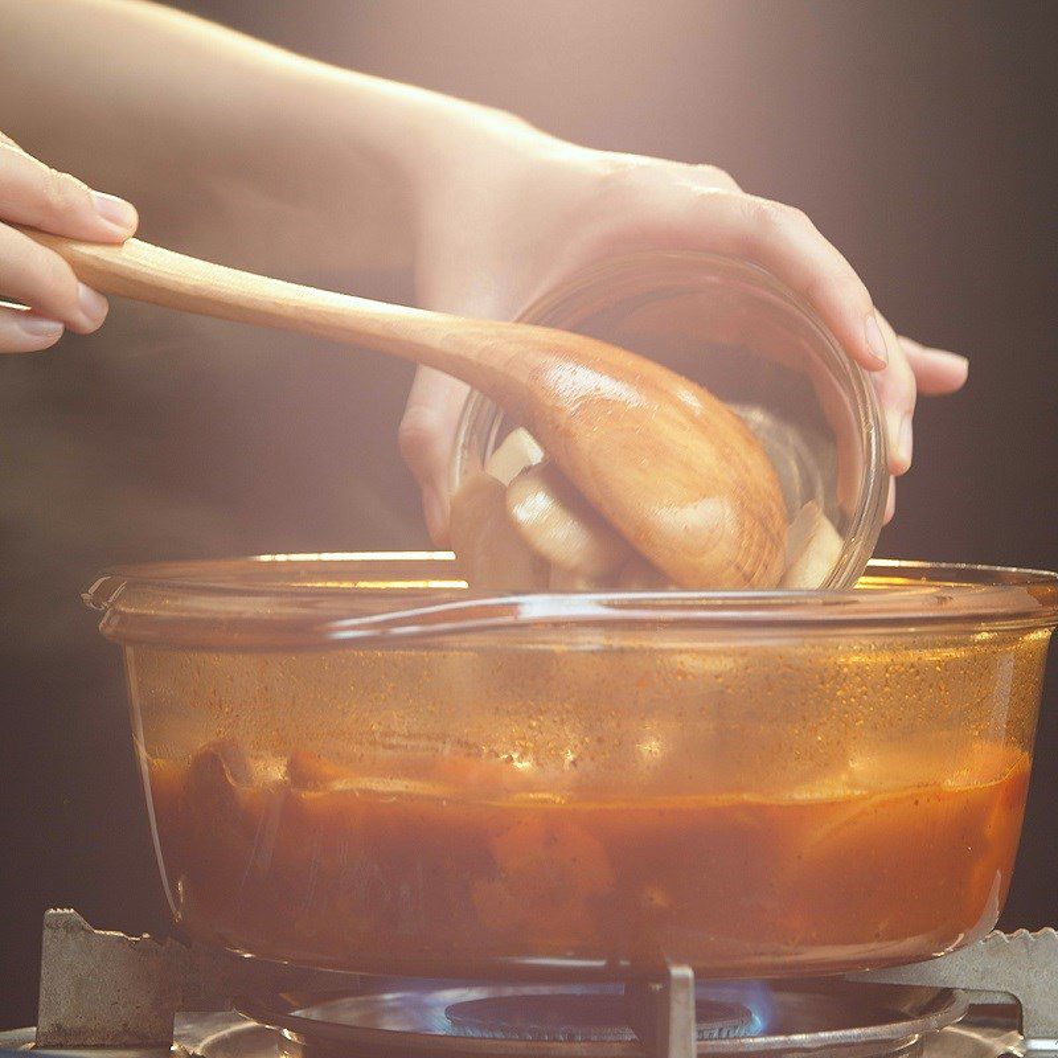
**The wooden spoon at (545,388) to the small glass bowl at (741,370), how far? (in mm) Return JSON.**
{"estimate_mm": 76}

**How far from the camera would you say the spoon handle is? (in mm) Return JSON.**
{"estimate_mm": 502}

